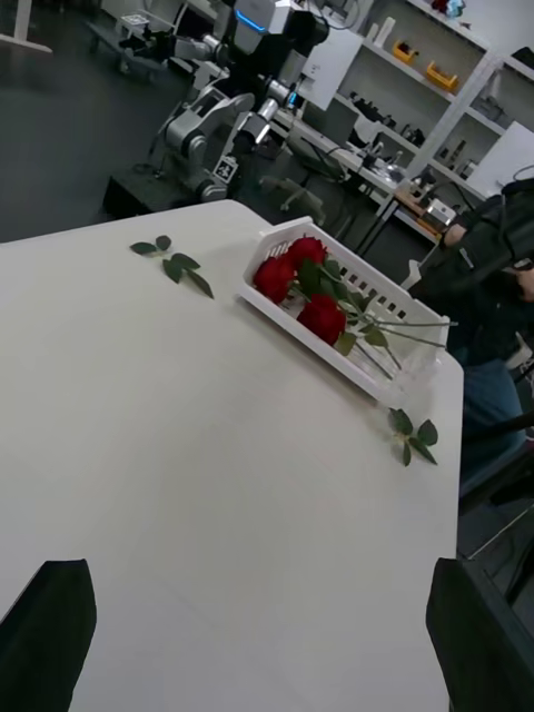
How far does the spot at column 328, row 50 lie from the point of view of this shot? 258 centimetres
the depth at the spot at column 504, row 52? 453 centimetres
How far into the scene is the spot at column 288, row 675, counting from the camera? 36 centimetres
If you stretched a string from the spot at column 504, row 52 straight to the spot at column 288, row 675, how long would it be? 596 centimetres
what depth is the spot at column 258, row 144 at 199 centimetres
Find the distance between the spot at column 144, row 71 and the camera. 500 centimetres
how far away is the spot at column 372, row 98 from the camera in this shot 519 centimetres
